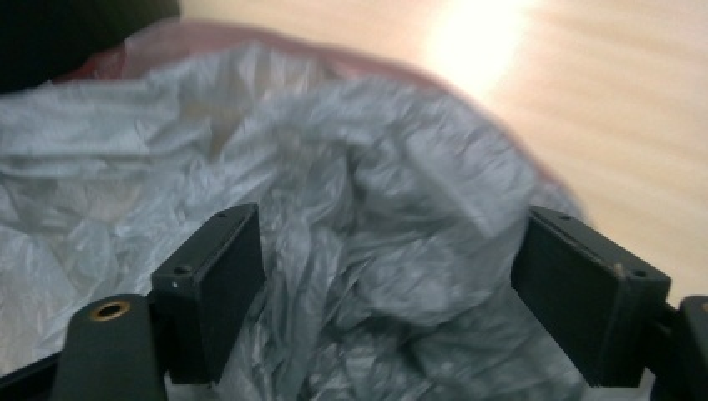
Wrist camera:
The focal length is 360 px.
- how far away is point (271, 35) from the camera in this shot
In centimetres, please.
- That's 19.9 cm.
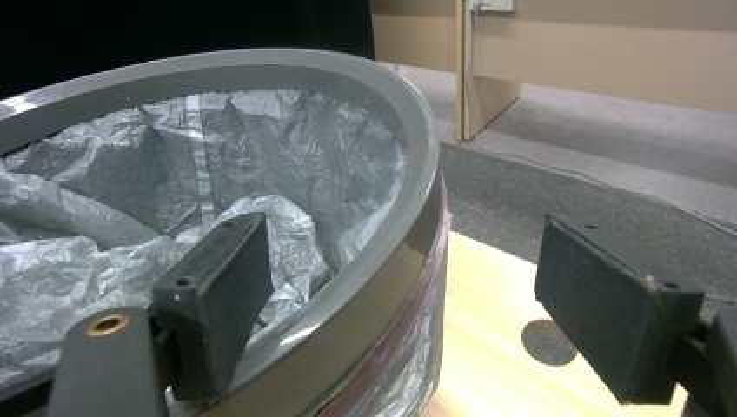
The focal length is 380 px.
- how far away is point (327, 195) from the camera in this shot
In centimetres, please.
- That's 24.9 cm.
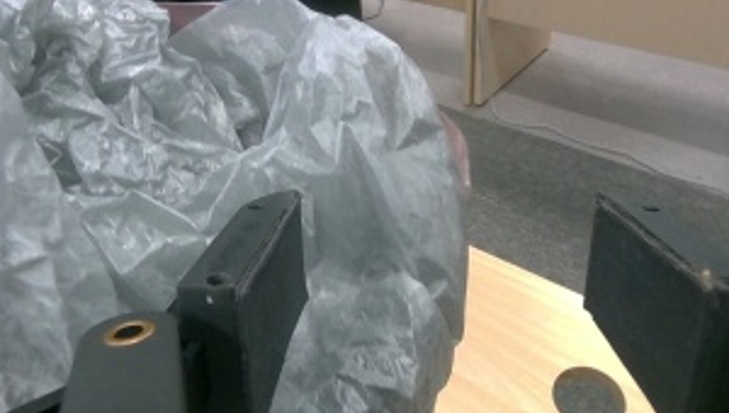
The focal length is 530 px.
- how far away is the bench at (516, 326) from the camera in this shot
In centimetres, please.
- That's 41.6 cm.
